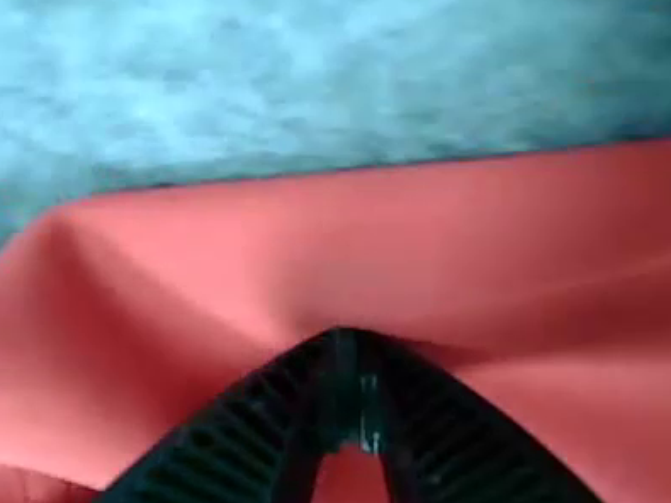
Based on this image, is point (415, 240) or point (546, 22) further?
point (415, 240)

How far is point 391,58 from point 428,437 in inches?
1.97

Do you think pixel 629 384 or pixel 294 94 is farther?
pixel 629 384

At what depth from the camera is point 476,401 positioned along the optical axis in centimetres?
10.9

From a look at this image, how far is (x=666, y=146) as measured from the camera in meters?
0.099

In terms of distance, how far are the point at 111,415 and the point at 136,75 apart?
0.209 feet

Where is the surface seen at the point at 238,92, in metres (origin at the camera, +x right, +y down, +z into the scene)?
(-0.013, -0.021, 0.102)

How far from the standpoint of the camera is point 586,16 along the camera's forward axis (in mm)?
88

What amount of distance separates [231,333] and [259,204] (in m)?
0.026

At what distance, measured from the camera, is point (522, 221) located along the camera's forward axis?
0.369 feet

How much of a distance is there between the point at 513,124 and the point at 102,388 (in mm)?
83

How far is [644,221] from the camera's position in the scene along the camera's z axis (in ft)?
0.353

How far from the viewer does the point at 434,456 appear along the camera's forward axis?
100 mm

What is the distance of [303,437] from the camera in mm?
112

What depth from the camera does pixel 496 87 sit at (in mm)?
97

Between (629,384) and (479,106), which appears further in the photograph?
(629,384)

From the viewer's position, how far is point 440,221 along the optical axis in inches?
4.54

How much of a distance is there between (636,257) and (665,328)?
0.051ft

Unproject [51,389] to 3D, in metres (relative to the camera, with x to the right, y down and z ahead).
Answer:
(-0.048, 0.023, 0.136)

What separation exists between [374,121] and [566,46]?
0.026 metres

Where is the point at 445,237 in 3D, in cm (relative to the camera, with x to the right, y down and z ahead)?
(1.7, -0.2, 11.7)
